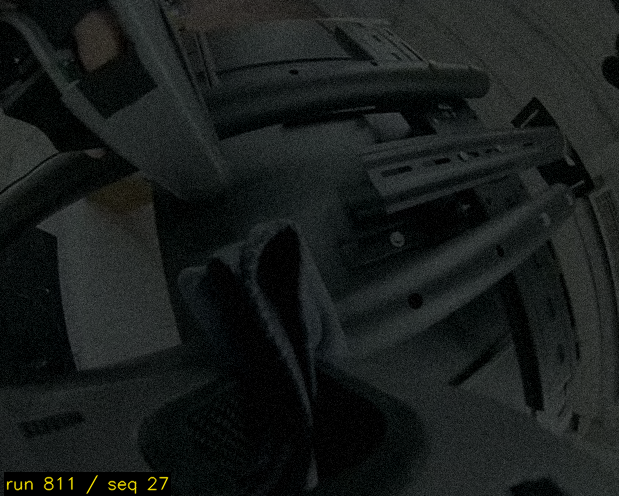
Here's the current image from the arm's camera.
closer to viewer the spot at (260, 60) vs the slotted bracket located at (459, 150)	The slotted bracket located at (459, 150)
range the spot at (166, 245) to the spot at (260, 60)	41.1 centimetres
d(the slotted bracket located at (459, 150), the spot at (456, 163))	2.7 centimetres
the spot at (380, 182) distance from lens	20.7 centimetres
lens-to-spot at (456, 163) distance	23.0 centimetres
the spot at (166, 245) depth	20.3 centimetres
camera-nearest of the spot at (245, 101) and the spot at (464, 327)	The spot at (245, 101)
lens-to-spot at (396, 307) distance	14.5 centimetres
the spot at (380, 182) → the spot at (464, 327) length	23.2 centimetres
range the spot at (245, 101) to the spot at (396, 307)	20.1 centimetres
